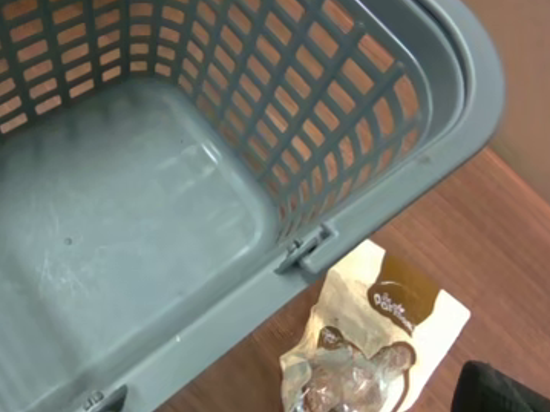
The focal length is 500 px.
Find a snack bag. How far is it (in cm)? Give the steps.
Location: (386, 320)
Endpoints: (302, 337), (411, 403)
Size in the image = sqrt((411 - 302)**2 + (403 - 337)**2) = 127 px
True size ~ 12.0 cm
Distance from the camera = focal length * true size / size in the image = 500 * 12.0 / 127 = 47.2 cm
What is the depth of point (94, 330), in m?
0.42
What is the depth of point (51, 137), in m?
0.47
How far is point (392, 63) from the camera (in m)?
0.29
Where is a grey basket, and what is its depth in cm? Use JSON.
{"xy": [71, 138], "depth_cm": 47.6}
